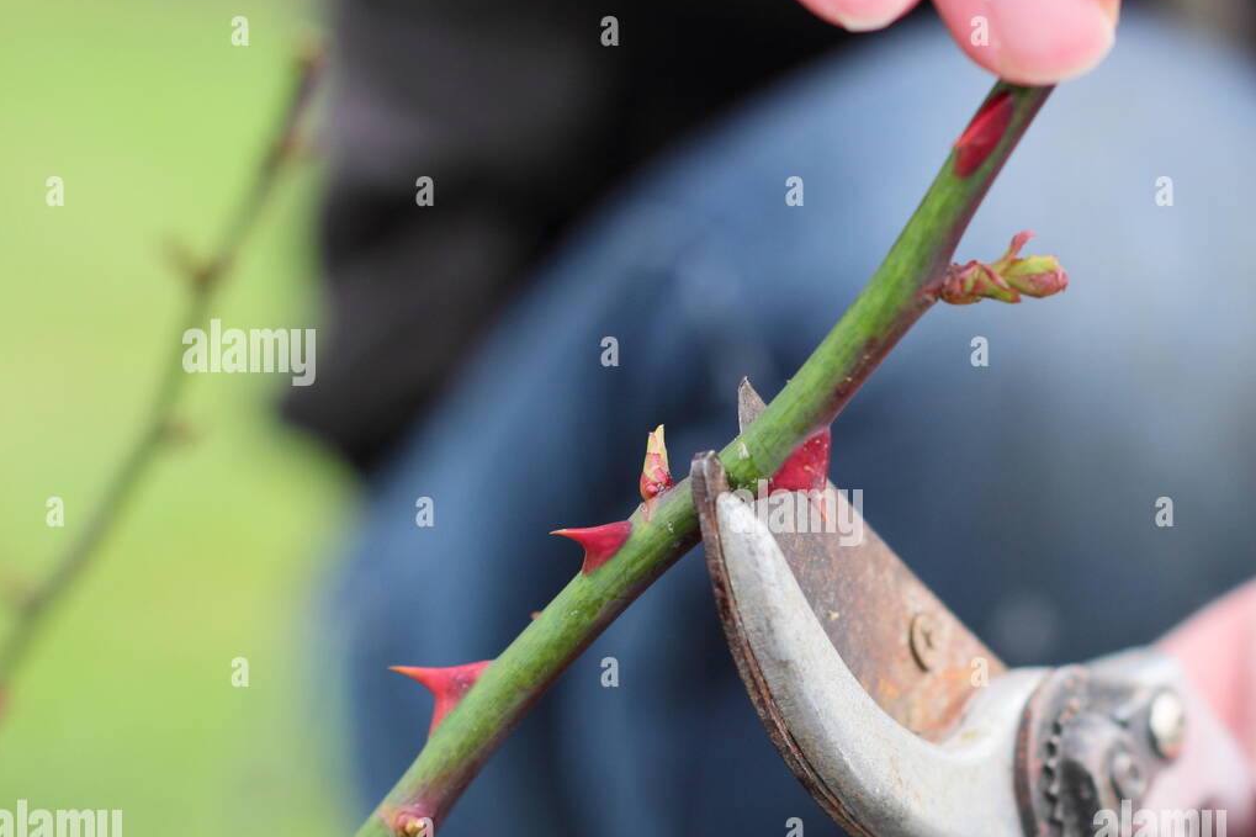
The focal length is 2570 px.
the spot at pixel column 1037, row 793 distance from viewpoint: 0.328 metres
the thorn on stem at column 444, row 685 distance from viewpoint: 0.277 metres
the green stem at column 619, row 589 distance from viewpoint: 0.263 metres
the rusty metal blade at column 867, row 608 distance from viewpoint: 0.307 metres
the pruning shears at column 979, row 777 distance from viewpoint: 0.318 metres
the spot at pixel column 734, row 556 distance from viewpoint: 0.265 metres
